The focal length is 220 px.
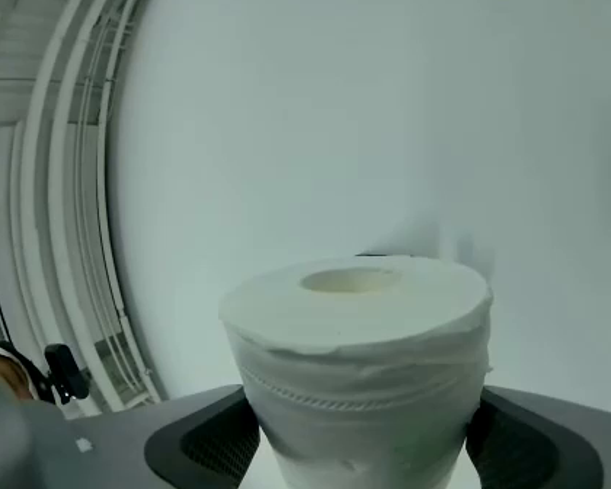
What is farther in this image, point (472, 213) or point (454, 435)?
point (472, 213)

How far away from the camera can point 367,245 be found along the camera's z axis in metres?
0.340

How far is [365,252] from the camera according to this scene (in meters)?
0.343

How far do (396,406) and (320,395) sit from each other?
0.073ft

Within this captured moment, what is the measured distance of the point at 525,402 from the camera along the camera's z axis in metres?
0.041

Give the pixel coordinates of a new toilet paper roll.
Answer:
(358, 338)

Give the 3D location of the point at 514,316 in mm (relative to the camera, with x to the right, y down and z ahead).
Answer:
(322, 107, 233)

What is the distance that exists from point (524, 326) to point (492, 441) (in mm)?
333

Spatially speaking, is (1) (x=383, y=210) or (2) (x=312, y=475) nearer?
(2) (x=312, y=475)

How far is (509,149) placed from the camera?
0.703ft

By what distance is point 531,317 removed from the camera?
0.217m

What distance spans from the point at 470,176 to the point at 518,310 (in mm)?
225

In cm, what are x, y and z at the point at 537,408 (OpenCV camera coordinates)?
(7.6, 5.5, 3.5)

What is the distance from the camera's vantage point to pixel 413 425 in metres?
0.049

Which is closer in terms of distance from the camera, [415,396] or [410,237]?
[415,396]

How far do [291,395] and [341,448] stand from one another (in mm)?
27

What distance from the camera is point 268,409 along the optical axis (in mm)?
68

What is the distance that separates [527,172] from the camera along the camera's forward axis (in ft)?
0.672
